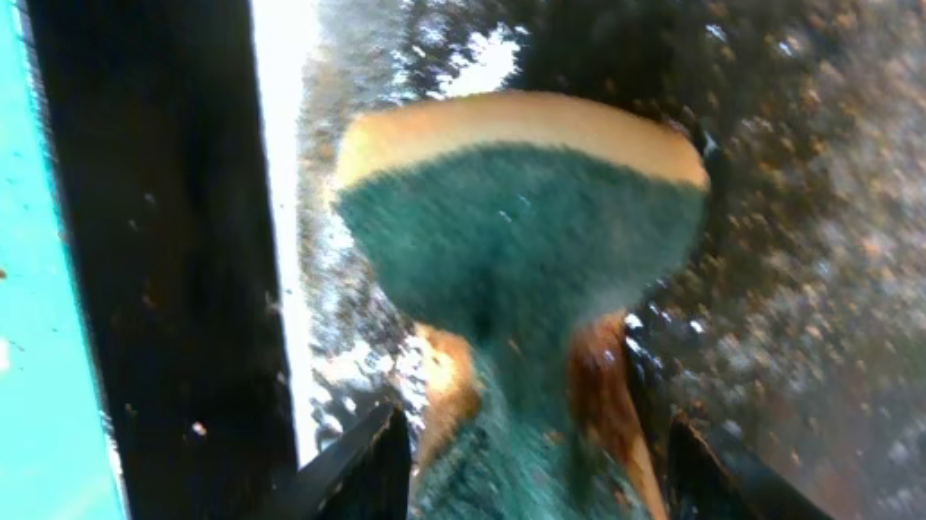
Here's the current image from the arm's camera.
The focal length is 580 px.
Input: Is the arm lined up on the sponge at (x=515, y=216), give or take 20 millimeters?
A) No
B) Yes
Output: A) No
